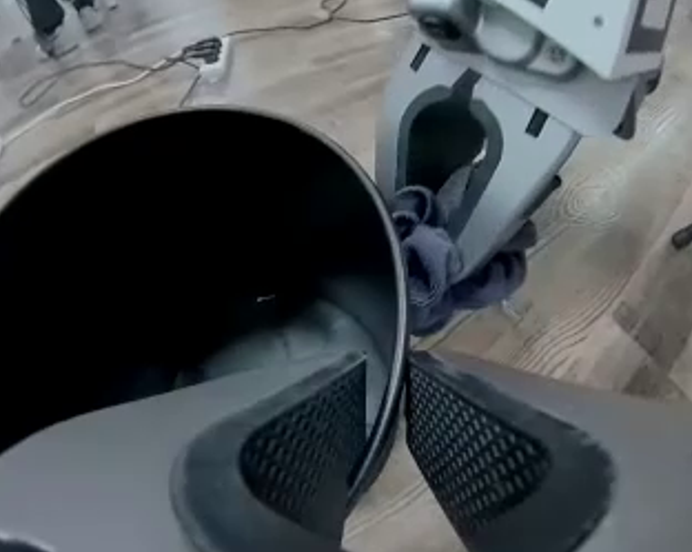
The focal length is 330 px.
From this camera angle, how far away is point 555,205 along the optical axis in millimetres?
411

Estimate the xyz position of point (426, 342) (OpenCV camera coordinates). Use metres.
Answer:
(0.083, 0.071, 0.351)

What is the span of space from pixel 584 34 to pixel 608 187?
49.7 centimetres

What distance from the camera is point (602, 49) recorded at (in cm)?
5.8

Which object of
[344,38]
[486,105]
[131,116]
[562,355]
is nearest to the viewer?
[486,105]

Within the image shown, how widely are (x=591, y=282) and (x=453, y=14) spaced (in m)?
0.388

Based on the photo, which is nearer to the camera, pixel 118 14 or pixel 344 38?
pixel 344 38

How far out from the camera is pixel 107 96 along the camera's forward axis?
0.695 metres

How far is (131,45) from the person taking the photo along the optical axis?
86.4cm

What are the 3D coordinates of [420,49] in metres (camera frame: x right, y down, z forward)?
(0.035, -0.108, 0.134)

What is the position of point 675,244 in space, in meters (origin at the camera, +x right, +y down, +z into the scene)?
(0.465, -0.015, 0.351)

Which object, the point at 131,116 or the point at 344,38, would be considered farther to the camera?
the point at 344,38

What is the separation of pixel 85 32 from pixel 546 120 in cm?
187.0

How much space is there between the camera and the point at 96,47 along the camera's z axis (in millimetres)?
916

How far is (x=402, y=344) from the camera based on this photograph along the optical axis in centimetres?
11.4

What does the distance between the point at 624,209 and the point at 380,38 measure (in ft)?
2.277

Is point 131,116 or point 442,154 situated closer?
point 442,154

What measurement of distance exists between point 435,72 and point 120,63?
3.694 ft

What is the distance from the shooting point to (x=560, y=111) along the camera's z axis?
97 millimetres

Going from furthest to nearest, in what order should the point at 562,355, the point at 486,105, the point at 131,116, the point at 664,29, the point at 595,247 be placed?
the point at 131,116
the point at 595,247
the point at 562,355
the point at 486,105
the point at 664,29

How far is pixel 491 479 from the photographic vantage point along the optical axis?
79 mm

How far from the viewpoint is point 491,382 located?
0.298ft

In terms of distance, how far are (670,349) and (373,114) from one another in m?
0.577
